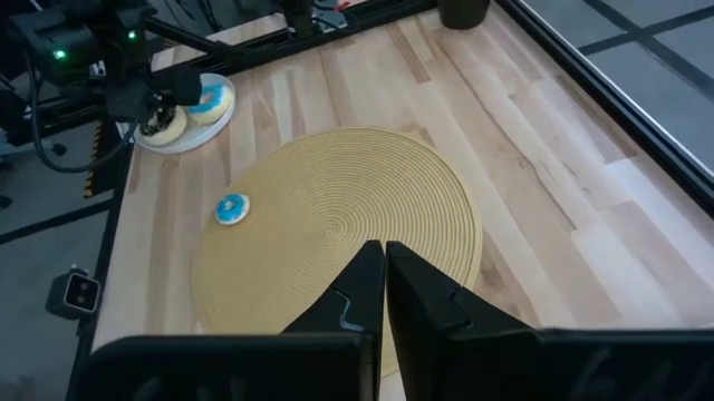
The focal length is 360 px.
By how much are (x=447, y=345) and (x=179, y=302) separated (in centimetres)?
47.2

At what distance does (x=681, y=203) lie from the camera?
15.49 inches

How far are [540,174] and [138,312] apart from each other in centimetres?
53.7

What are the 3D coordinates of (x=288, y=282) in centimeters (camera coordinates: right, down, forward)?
(-8.1, 10.1, 43.5)

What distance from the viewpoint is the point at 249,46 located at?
29.15 inches

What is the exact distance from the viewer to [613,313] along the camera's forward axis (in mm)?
347

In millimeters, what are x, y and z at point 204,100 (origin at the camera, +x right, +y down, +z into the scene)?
(-263, -170, 629)

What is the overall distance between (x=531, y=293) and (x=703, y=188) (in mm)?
218

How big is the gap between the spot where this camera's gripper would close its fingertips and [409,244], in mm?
328

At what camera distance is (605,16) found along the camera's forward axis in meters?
1.877

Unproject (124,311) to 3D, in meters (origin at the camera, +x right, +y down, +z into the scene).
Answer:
(-0.299, 0.147, 0.463)

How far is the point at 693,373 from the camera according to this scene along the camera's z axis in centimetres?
3.6

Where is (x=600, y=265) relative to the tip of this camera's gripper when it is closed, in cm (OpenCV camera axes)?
(24.5, 5.2, 26.5)

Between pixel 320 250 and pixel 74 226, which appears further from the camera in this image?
pixel 74 226

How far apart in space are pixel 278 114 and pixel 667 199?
55.2cm

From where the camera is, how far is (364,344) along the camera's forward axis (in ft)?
0.120

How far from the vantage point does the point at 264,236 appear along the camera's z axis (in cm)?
48.0

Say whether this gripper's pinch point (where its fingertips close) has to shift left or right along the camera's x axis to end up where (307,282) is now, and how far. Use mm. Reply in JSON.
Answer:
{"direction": "left", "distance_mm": 68}

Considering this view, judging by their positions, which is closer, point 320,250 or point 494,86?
point 320,250

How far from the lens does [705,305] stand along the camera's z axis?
1.100 feet

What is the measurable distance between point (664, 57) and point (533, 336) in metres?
2.205

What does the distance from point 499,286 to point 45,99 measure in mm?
975

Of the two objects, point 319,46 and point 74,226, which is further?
point 74,226

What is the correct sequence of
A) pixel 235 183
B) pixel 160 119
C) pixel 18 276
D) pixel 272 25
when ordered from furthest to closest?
pixel 18 276, pixel 272 25, pixel 160 119, pixel 235 183

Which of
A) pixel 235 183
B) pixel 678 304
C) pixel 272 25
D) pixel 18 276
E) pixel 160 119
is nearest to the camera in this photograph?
pixel 678 304

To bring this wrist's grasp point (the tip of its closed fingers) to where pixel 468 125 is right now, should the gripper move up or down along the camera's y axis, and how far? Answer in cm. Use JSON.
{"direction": "up", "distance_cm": 12.3}

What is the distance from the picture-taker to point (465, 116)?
532mm
